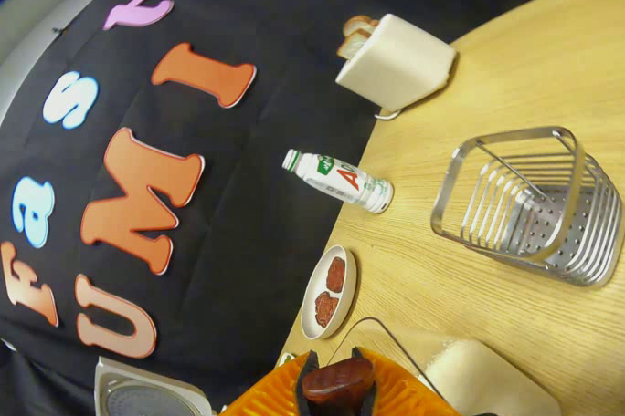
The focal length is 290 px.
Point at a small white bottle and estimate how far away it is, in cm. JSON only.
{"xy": [338, 179], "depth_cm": 43.0}
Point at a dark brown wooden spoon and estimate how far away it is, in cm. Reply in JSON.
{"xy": [338, 383], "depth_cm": 9.4}
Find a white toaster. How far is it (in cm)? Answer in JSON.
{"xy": [395, 62], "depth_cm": 37.0}
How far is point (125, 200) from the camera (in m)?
0.650
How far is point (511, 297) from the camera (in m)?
0.199
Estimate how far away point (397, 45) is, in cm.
35.5
